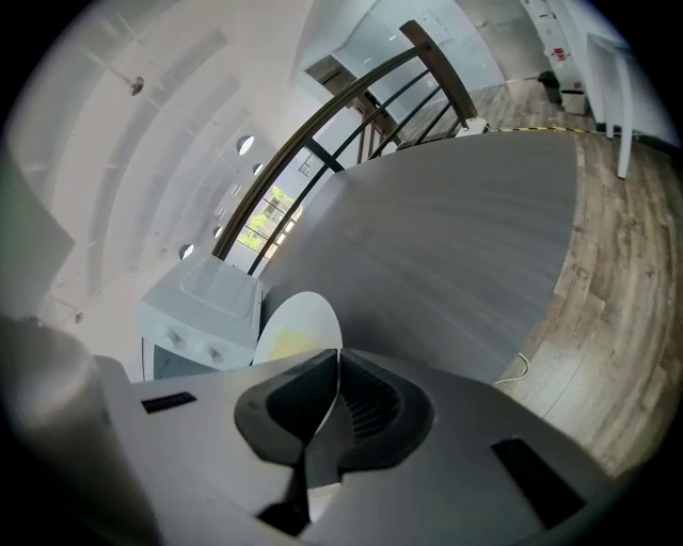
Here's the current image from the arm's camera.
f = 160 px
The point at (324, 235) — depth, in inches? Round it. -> 15 in
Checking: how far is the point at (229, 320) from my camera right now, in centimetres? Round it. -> 30 cm
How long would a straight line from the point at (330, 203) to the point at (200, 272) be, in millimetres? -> 422 mm
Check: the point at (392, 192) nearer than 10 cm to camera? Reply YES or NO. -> NO
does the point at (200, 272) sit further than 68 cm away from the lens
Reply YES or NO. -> NO
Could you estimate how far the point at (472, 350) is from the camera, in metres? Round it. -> 0.09 m
